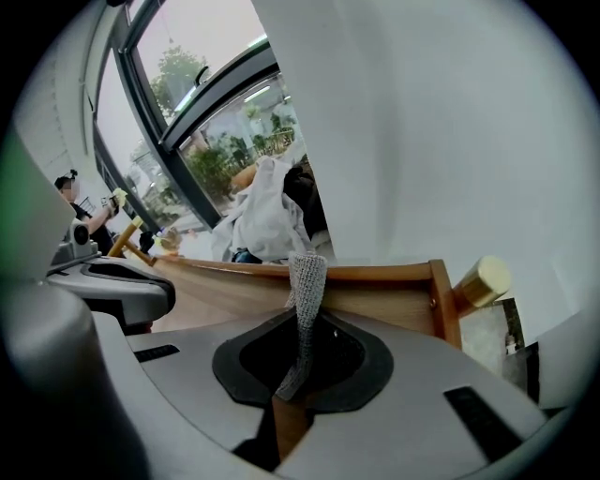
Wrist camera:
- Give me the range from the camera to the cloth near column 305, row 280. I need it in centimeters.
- 8.9 cm
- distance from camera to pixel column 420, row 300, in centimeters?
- 8.4 cm
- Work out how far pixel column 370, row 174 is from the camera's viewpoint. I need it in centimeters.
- 20.1 cm
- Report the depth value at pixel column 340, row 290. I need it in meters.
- 0.113 m
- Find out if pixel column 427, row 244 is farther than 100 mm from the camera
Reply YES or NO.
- YES
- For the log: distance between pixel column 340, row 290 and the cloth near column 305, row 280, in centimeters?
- 4.1 cm
